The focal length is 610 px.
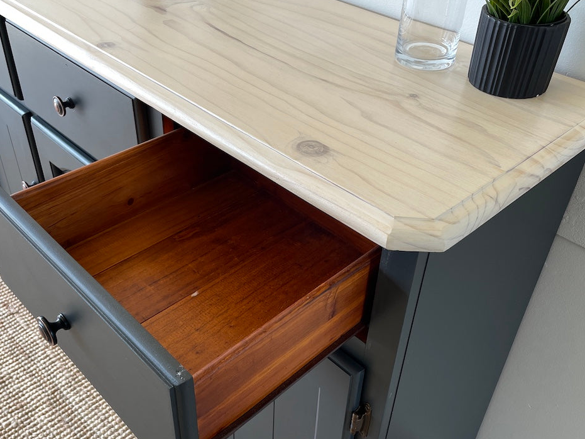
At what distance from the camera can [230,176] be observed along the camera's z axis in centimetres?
88

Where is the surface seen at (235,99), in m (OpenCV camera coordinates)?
(-0.06, -0.13, 0.66)

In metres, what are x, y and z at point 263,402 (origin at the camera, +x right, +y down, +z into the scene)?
(-0.03, 0.18, 0.58)

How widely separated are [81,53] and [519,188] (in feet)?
1.80

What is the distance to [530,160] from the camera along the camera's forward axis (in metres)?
0.58

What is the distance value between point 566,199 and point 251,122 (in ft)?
1.46

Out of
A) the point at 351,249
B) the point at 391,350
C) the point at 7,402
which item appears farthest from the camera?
the point at 7,402

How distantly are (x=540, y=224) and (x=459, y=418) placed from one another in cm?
39

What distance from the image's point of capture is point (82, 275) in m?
0.52

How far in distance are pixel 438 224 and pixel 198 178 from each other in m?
0.44

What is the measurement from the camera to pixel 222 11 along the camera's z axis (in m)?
0.90

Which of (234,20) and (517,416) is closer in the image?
(234,20)

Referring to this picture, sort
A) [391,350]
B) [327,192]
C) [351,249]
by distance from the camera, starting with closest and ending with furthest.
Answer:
1. [327,192]
2. [391,350]
3. [351,249]

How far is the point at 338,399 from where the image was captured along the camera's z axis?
0.72 m

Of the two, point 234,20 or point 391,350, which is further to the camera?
point 234,20

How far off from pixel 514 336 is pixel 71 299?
71 centimetres

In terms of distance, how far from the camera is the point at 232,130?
0.60 meters

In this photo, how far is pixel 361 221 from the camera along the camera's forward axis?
0.50 metres

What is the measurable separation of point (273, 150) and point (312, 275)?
0.21 meters

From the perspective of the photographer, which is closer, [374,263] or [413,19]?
[374,263]

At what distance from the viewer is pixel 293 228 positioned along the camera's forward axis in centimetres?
79

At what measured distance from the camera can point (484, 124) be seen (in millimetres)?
633

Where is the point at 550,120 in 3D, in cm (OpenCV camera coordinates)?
(27, -10, 65)
